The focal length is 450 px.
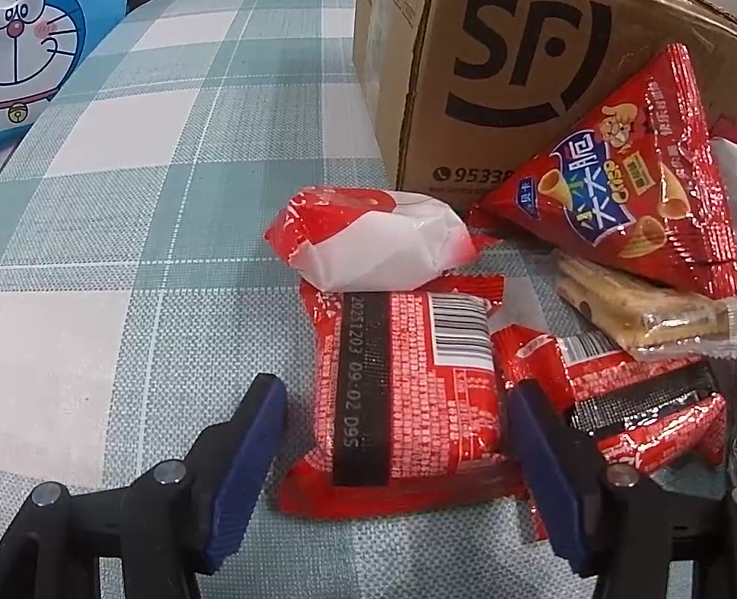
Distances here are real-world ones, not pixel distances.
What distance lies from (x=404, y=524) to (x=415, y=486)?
0.03 metres

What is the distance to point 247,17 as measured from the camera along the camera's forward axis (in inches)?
14.36

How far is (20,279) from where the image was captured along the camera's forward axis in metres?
0.17

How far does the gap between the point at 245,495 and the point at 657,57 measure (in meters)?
0.20

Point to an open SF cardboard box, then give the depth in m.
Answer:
(527, 53), 0.139 m

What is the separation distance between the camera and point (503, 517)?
135 millimetres

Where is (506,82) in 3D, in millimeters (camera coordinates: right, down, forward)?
(51, -81, 150)

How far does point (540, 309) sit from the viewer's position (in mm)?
187

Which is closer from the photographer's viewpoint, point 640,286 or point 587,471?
point 587,471

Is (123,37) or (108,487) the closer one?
(108,487)

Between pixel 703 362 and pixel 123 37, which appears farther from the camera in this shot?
pixel 123 37

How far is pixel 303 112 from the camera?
0.26m

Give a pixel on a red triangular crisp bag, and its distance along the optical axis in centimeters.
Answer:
(622,184), 14.3 centimeters

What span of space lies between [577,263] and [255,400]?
13.5 centimetres

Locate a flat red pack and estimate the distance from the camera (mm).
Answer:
(411,389), 124 mm

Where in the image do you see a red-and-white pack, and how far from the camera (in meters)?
(374, 236), 0.142 meters

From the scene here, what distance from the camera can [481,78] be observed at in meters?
0.15

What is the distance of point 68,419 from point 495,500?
15.9cm

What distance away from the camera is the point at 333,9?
0.38 metres

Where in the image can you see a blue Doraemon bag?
(17, 24)

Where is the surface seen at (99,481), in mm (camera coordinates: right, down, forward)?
(-96, 66, 129)

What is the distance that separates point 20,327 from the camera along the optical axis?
6.28 inches
